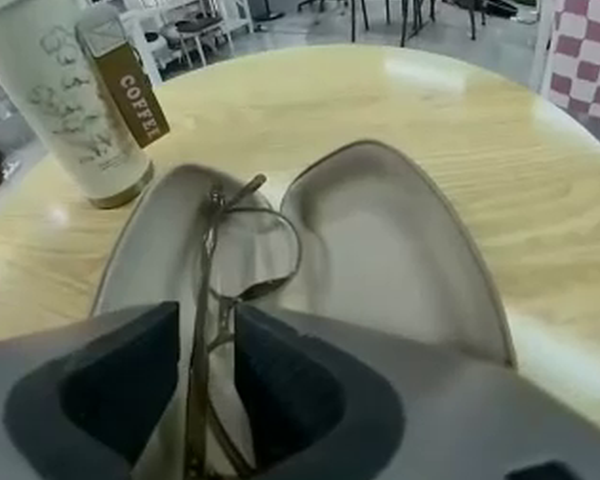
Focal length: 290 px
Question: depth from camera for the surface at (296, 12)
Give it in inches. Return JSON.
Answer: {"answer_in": 117.0}

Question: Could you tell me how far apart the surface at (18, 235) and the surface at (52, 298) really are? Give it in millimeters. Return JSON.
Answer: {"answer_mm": 104}

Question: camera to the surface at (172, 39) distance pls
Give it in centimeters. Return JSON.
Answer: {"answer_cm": 194.4}

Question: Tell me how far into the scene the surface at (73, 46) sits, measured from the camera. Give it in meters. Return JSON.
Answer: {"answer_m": 0.102}

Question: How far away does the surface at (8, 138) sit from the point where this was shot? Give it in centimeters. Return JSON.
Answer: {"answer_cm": 165.4}

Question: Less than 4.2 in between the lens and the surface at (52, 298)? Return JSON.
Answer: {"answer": false}

